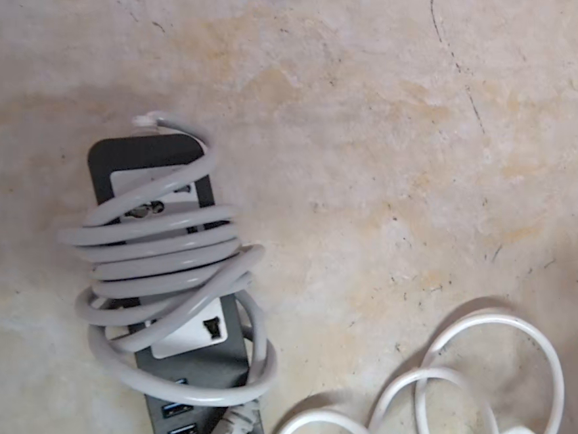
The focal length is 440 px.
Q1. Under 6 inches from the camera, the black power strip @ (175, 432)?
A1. No.

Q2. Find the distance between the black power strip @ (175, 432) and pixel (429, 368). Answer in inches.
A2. 6.4

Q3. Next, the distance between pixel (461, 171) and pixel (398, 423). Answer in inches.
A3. 7.6

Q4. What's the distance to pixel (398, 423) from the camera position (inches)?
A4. 11.0

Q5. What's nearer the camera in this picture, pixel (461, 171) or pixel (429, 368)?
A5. pixel (429, 368)

